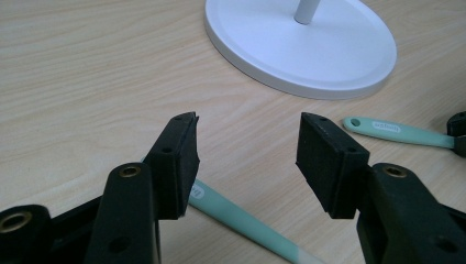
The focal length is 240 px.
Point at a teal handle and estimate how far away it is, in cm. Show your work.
Position in the image: (383, 129)
Opposite edges: (343, 121), (453, 143)
Size in the image = √((453 − 343)² + (143 − 121)²) = 112 px
Real size ≈ 9.5 cm
Depth = focal length × real size / size in the image = 240 × 9.5 / 112 = 20.4 cm
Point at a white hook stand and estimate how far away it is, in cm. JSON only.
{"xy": [312, 46], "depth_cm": 23.4}
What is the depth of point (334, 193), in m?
0.08
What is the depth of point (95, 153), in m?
0.15
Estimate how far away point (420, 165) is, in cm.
18.7
